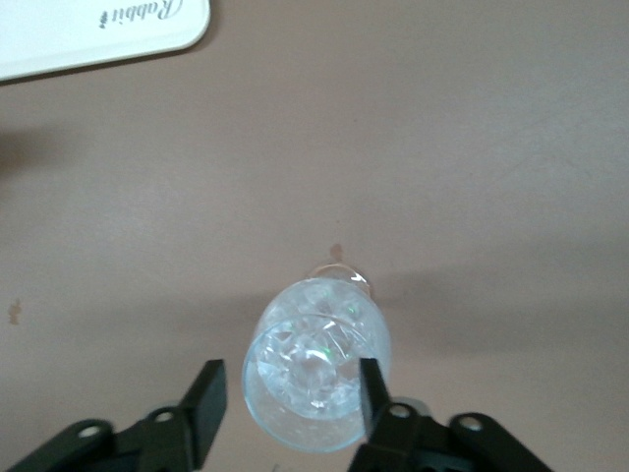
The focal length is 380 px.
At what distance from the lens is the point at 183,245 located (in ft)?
1.24

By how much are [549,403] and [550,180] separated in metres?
0.20

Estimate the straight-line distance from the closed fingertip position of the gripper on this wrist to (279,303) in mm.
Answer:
51

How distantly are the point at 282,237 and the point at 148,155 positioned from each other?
15.9 centimetres

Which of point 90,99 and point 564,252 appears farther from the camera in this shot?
point 90,99

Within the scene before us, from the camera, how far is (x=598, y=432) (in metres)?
0.34

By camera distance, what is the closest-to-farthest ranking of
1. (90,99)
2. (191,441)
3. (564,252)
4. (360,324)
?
(191,441)
(360,324)
(564,252)
(90,99)

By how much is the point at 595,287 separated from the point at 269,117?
33.7 centimetres

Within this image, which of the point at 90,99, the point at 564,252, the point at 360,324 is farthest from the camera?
the point at 90,99

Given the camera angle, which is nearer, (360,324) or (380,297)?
(360,324)

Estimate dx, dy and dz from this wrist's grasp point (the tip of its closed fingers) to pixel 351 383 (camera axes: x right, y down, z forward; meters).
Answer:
(0.028, 0.012, 0.021)

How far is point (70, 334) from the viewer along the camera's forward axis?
0.40 metres

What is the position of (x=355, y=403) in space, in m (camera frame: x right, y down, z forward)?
(0.019, 0.081, 0.185)

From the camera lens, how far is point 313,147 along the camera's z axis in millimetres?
362

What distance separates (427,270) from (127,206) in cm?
30.3

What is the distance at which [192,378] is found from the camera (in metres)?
0.38

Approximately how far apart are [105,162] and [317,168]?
0.714 ft

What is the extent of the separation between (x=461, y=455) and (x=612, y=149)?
0.35 metres

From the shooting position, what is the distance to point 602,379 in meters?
0.34

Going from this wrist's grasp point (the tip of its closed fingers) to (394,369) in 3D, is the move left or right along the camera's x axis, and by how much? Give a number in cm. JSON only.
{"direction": "right", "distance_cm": 8.5}

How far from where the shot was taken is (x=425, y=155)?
1.152 ft

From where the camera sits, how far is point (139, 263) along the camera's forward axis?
1.260ft

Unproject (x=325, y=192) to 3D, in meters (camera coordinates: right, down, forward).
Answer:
(0.009, -0.043, 0.362)

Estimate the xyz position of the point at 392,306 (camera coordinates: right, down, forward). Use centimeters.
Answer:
(7.2, 6.5, 35.9)

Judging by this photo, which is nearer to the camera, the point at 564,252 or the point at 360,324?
the point at 360,324

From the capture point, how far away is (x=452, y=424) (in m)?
0.11

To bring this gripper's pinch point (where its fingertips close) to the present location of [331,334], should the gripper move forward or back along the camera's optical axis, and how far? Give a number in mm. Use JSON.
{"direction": "forward", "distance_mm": 20}
